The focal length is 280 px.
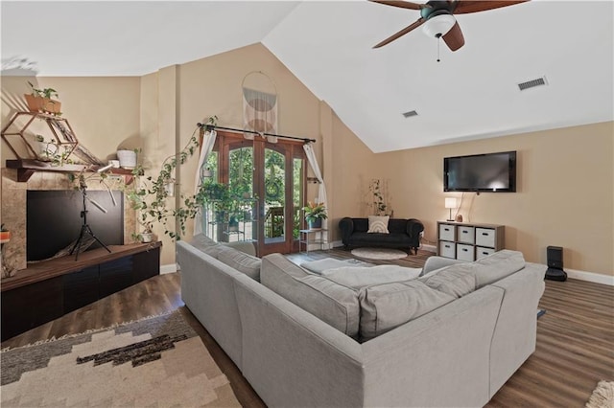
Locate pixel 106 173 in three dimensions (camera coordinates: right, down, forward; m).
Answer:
(-2.72, -0.41, 3.81)

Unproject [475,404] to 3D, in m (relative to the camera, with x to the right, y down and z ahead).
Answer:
(0.91, 1.08, 1.51)

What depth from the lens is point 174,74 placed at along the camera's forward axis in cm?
443

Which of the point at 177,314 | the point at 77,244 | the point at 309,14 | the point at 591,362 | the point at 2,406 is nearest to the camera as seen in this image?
the point at 2,406

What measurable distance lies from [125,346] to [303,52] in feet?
16.6

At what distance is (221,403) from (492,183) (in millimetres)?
5427

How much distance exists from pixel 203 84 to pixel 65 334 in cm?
396

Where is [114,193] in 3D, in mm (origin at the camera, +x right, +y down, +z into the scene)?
(-2724, -143, 3975)

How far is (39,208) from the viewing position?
3176 millimetres

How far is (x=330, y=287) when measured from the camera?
1.34 meters

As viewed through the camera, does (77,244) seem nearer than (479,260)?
No

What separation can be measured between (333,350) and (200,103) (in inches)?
187

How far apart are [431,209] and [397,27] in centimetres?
378

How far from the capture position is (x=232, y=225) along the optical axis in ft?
16.6

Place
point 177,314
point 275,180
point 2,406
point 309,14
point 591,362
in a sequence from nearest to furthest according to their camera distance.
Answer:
point 2,406
point 591,362
point 177,314
point 309,14
point 275,180

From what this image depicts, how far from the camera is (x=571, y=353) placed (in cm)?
220

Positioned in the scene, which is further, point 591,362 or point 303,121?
point 303,121

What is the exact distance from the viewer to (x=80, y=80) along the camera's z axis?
3629mm

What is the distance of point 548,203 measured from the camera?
4543 millimetres

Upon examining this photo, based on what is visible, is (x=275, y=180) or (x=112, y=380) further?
(x=275, y=180)

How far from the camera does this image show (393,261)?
5.14m

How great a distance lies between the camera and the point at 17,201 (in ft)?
9.29

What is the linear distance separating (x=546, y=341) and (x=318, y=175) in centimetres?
454
